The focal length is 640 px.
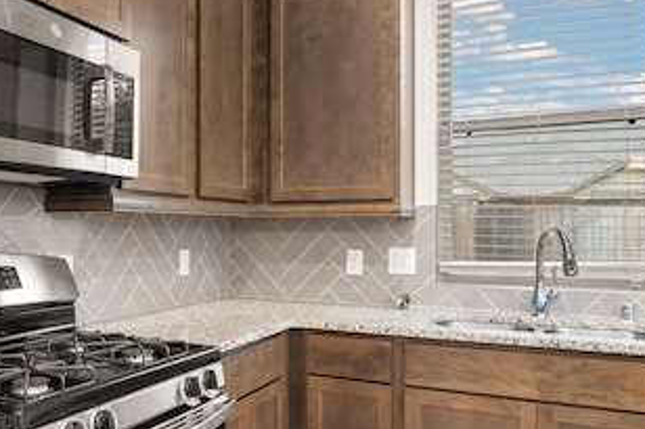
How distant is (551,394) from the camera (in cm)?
231

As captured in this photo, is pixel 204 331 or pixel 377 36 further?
pixel 377 36

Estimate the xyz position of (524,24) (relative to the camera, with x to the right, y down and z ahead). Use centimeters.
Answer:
(87, -84, 303)

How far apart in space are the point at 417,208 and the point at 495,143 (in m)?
0.44

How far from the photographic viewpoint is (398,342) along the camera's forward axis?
8.17 ft

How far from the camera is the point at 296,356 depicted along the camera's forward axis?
260 cm

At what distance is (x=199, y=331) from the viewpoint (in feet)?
7.34

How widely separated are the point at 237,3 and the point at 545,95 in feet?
4.61

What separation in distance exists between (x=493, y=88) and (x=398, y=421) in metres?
1.55

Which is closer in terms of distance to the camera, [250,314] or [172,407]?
[172,407]

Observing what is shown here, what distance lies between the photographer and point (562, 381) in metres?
2.30

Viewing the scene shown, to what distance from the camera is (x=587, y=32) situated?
2948 millimetres

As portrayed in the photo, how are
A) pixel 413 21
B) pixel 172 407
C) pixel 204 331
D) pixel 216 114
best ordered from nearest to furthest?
pixel 172 407 < pixel 204 331 < pixel 216 114 < pixel 413 21

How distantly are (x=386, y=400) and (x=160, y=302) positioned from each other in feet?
3.39

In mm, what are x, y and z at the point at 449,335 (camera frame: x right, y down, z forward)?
(444, 442, 2414)

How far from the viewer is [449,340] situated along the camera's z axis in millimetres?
2415

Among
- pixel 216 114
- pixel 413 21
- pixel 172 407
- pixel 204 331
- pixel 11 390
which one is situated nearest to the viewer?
pixel 11 390

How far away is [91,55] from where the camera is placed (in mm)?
1751

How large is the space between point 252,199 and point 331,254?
0.51m

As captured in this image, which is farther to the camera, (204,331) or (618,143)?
(618,143)

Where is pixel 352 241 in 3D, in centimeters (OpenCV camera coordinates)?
(13, 13, 315)

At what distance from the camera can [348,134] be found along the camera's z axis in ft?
9.35

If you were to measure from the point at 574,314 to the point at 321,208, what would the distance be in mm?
1128
